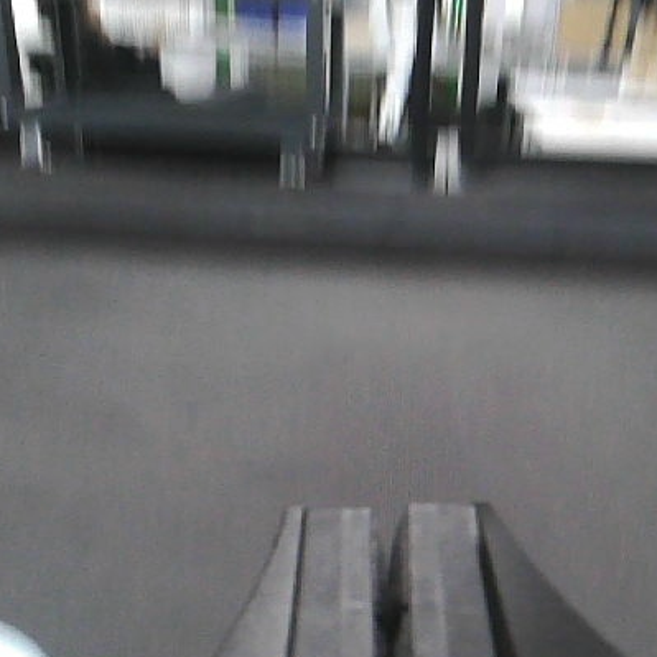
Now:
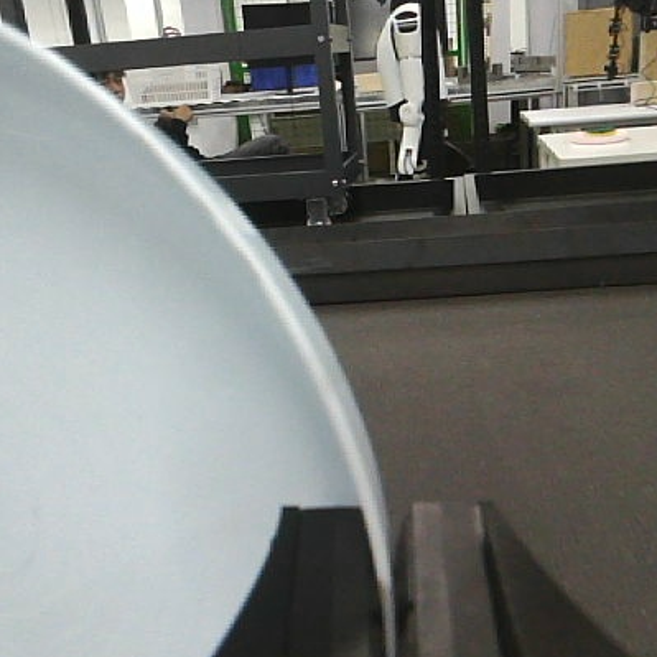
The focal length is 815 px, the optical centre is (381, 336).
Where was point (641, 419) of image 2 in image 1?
[615, 425]
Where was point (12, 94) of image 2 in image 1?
out of view
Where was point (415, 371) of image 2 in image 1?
[384, 350]
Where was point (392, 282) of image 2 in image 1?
[367, 254]
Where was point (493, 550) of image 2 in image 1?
on the gripper
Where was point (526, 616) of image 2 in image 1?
on the gripper
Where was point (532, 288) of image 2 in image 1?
[511, 276]
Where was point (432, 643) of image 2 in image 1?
on the gripper
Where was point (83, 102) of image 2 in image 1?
moved
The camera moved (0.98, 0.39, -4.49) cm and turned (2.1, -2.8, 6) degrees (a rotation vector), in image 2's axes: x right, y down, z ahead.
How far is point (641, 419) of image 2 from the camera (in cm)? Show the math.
In image 1: (615, 425)
Lens distortion: small
Without the rotation = (615, 425) rotated by (-2.1, 2.8, -6) degrees = (670, 429)
Disparity in x = 670 - 641 = 29 px
Pixels from centre = 670 - 381 = 289 px
Depth = (focal length * move right - pixels from centre * move ahead) / disparity = (815 * 0.98 - 289 * (-4.49)) / 29 = (798.7 - (-1297.61)) / 29 = 2096.31 / 29 = 72.3 cm
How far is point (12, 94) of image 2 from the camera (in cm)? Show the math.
In image 1: out of view, so can't triangulate
Depth by eye: about 12.7 cm
